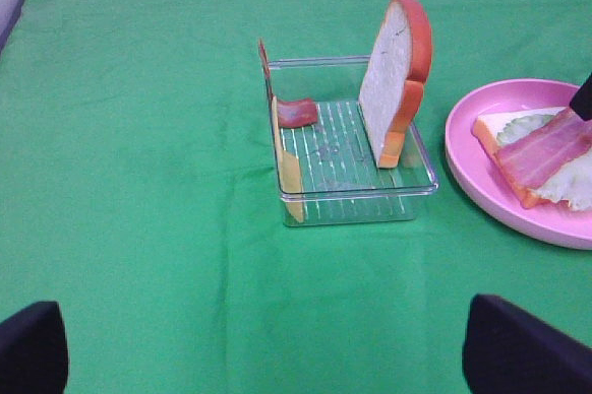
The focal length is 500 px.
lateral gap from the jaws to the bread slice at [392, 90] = right: 4.6 in
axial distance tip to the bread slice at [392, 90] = 13.6 in
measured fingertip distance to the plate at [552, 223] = 15.9 in
